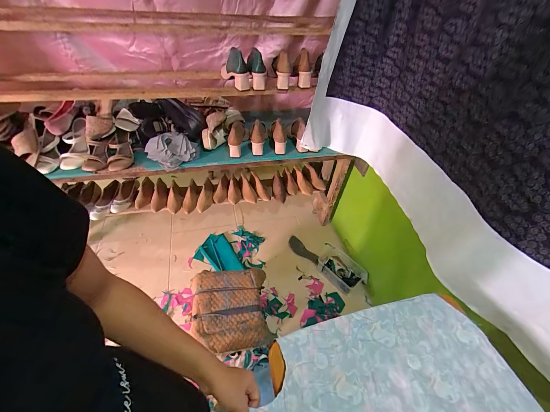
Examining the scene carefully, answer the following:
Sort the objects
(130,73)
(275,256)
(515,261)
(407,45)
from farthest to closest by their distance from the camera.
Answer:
1. (275,256)
2. (130,73)
3. (407,45)
4. (515,261)

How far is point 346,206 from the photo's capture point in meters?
1.50

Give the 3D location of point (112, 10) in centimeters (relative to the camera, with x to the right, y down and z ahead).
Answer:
(-64.9, -78.0, 98.3)

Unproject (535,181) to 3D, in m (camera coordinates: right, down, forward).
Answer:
(0.552, -0.053, 0.522)

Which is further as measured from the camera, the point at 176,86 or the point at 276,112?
the point at 276,112

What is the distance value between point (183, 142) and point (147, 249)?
80.5 cm

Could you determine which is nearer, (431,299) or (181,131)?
(431,299)

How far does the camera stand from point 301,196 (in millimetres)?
1865

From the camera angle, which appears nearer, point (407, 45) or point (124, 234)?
point (407, 45)

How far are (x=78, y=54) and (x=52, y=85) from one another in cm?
17.0

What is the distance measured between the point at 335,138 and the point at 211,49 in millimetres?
706

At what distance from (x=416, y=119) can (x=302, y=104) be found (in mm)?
748

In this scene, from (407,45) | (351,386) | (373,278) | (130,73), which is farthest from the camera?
(373,278)

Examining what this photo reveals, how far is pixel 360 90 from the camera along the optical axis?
1.07 m

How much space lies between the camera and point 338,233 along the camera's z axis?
1.62 meters

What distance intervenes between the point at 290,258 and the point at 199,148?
0.81 metres

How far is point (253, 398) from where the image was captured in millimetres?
408

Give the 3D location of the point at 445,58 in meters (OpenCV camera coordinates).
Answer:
(0.523, -0.451, 0.756)

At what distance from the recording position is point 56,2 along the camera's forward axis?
37.27 inches

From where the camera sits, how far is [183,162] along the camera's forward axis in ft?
3.37

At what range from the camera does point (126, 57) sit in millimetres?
1104

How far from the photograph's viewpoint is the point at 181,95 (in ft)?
3.25

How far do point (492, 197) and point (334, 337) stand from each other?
1.690ft
